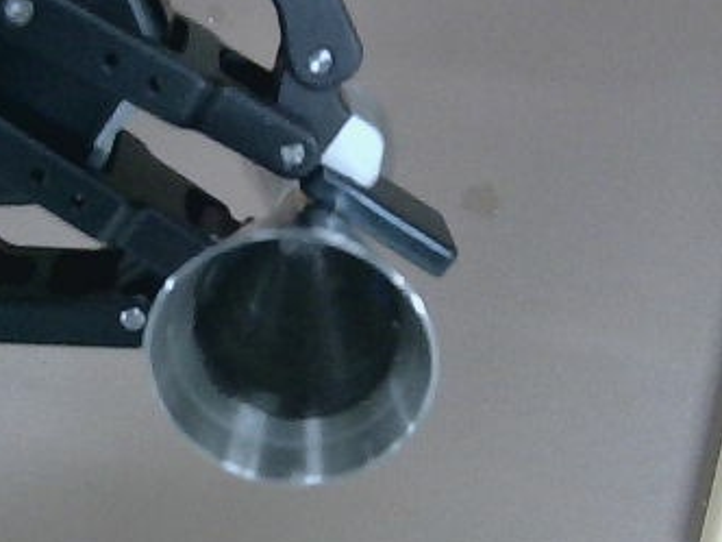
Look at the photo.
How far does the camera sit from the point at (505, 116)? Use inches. 15.5
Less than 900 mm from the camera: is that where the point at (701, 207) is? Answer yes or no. yes
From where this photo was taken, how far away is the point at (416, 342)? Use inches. 6.7
